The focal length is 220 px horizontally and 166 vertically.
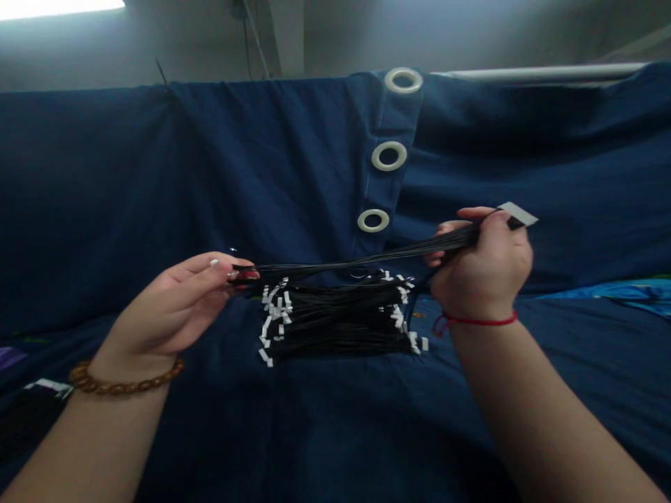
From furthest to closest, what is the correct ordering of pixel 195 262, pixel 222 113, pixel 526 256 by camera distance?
pixel 222 113 > pixel 526 256 > pixel 195 262

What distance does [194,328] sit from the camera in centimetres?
17.5

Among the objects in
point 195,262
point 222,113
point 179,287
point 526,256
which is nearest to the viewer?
point 179,287

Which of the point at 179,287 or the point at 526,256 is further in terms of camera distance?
the point at 526,256

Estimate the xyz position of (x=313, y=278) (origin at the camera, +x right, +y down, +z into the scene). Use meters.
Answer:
(-0.062, 0.097, 0.602)

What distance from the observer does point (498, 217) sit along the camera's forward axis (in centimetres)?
20.0

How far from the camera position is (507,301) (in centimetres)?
19.0

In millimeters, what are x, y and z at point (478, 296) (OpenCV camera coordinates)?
(110, 48, 189)

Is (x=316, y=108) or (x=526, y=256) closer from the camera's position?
(x=526, y=256)

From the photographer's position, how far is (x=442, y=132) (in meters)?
0.493

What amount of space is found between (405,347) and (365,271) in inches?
9.96

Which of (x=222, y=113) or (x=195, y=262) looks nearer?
(x=195, y=262)

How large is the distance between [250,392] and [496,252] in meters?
0.397

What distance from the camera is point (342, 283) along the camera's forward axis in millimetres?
586

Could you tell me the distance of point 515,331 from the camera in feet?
0.630

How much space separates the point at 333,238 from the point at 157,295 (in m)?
0.430

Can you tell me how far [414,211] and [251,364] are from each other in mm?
538

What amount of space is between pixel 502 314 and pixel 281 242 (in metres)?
0.439

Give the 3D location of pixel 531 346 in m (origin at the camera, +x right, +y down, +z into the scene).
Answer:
(0.152, 0.099, 0.195)

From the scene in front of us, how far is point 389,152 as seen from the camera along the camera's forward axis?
484 mm

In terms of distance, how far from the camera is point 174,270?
6.60 inches

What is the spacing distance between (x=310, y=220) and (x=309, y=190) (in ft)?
0.291

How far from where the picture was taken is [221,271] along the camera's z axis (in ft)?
0.497
